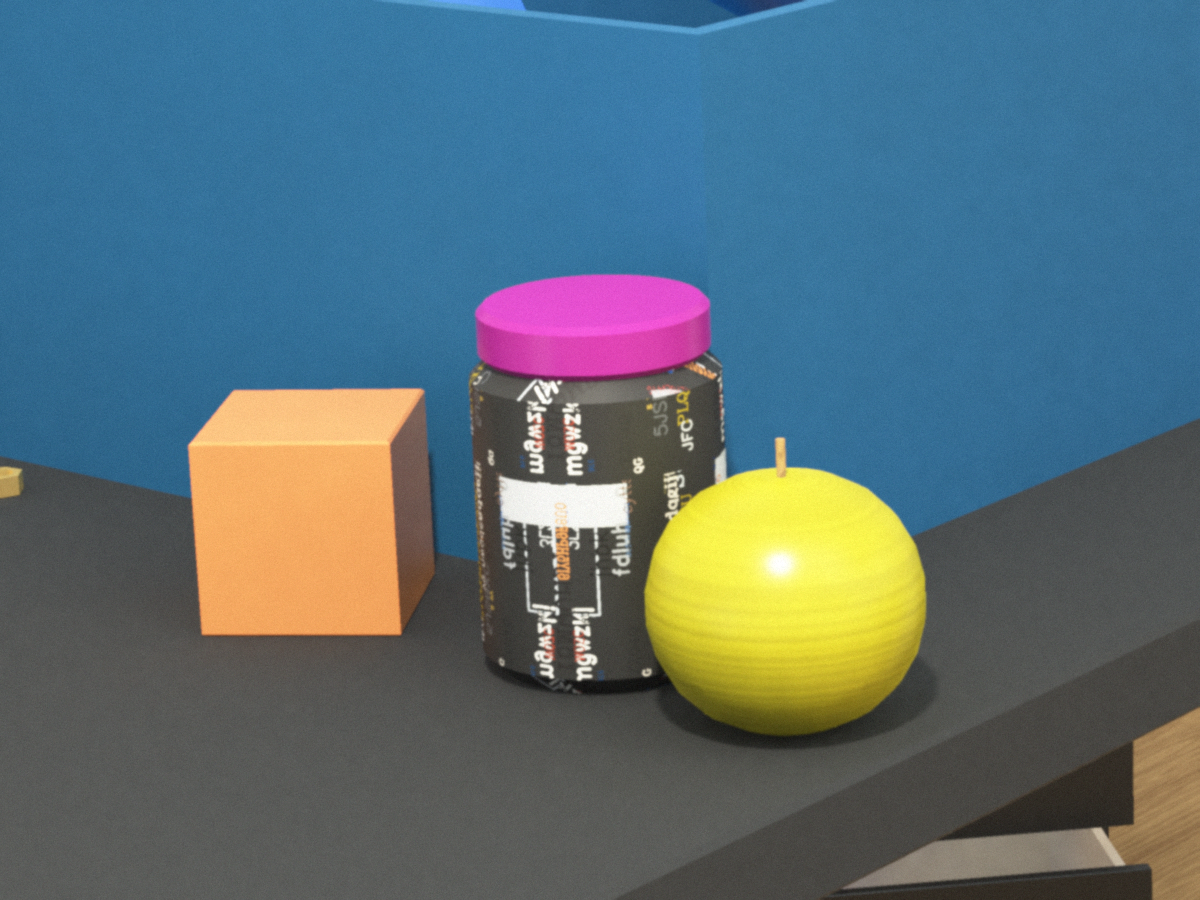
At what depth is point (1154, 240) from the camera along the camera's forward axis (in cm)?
135.1

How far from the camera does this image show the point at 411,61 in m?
1.236

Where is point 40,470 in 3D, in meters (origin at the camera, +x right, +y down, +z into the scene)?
(-0.187, 0.007, 1.387)

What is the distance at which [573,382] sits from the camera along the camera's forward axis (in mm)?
1118

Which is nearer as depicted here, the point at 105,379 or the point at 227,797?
the point at 227,797

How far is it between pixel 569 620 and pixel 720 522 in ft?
0.234

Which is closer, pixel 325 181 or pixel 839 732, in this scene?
pixel 839 732

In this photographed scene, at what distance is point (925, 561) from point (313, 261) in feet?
0.691

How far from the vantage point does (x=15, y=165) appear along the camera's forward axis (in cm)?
136.6

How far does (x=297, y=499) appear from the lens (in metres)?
1.191

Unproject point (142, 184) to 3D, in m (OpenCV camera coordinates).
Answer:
(-0.146, -0.085, 1.327)

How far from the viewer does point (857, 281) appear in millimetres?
1232

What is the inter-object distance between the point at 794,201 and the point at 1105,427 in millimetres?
189

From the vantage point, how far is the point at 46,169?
53.40 inches

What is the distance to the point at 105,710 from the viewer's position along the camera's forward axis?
1147 mm

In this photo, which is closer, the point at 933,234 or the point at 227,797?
the point at 227,797

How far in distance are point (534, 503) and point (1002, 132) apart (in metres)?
0.235
